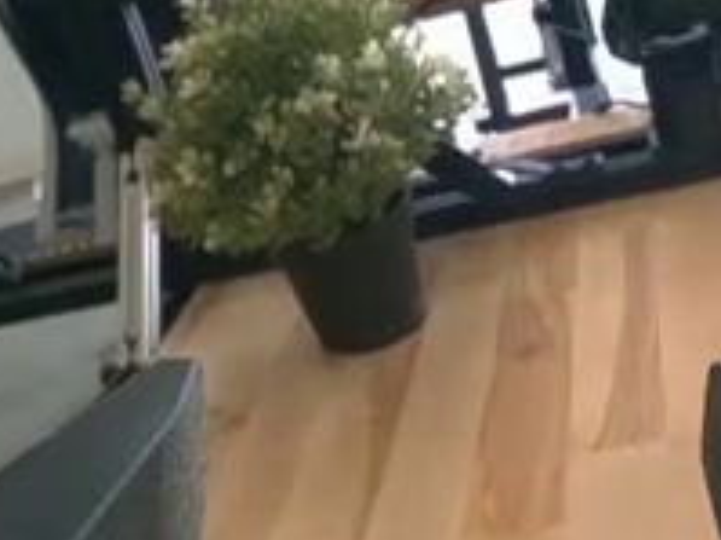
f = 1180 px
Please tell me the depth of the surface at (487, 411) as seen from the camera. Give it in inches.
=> 22.8
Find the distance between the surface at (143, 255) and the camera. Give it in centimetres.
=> 80.1
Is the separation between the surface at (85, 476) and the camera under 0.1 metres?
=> Yes
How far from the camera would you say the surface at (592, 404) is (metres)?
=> 0.553
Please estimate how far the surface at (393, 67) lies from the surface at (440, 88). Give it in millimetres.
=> 34
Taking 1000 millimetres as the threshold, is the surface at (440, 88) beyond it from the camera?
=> No
